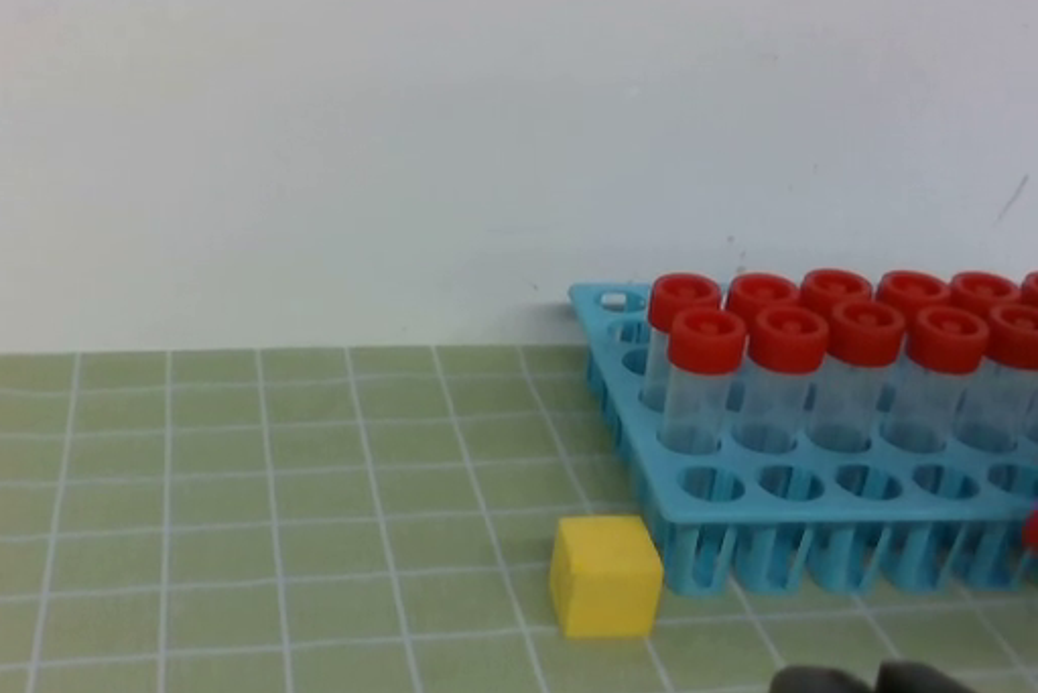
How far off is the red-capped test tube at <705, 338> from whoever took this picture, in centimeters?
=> About 48.1 cm.
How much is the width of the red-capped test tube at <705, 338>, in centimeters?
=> Maybe 2.4 cm.
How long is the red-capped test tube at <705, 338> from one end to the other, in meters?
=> 0.062 m.
